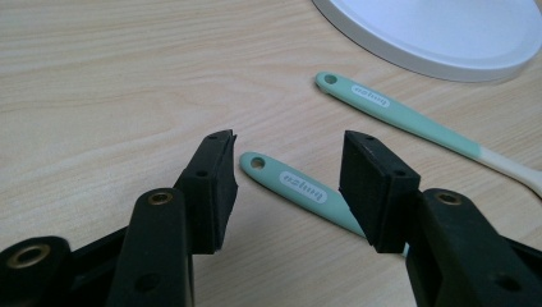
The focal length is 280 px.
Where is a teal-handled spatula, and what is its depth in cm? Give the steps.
Position in the image: (399, 115)
Opposite edges: (427, 140), (436, 121)
Span in the image = sqrt((436 - 427)**2 + (140 - 121)**2) = 21 px
Actual span ~ 1.3 cm
Distance from the camera = focal length * actual span / span in the image = 280 * 1.3 / 21 = 17.3 cm
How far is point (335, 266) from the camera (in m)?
0.125
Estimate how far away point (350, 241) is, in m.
0.131
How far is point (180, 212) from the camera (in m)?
0.067
